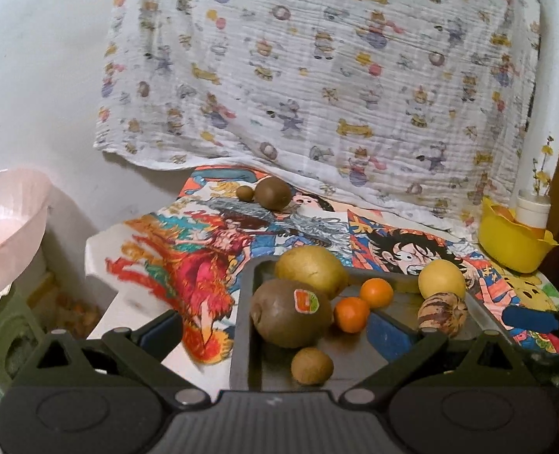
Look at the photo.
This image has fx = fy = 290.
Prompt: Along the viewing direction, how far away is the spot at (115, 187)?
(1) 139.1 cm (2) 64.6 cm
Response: (2) 64.6 cm

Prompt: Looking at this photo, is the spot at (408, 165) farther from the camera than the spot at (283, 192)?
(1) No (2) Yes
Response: (2) Yes

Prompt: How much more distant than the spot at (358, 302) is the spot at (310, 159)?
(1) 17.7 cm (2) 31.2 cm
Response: (2) 31.2 cm

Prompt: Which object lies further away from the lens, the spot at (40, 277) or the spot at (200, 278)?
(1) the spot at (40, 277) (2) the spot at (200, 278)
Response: (1) the spot at (40, 277)

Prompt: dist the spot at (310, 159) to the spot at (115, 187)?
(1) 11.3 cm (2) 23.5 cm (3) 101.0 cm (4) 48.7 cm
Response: (4) 48.7 cm

